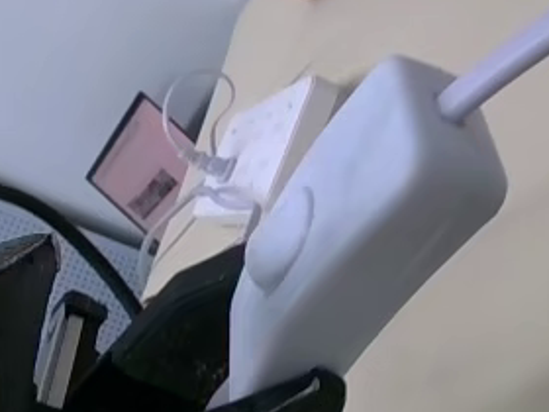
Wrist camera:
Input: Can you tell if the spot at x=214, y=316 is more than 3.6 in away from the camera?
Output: Yes
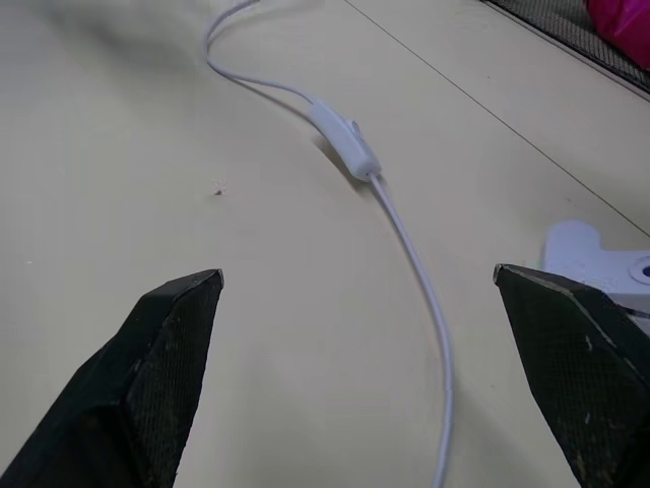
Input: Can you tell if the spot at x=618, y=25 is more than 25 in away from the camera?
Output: No
